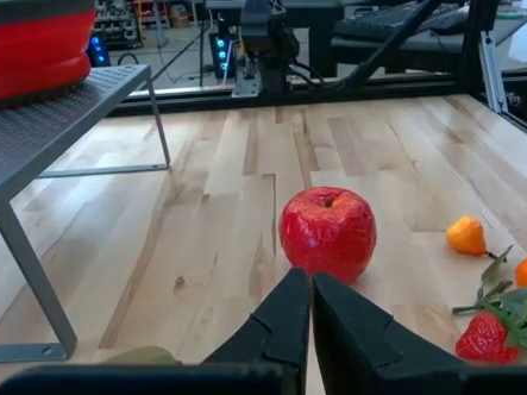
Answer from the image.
**Question:** Pushing it away from the image centre, which direction does the strawberry near (x=480, y=345) go: right or left?
**Answer:** right

**Question:** In pixel coordinates, is x of the red tomato-like fruit near (x=326, y=227) minus x of the strawberry near (x=480, y=345) positive or negative?
**Answer:** negative

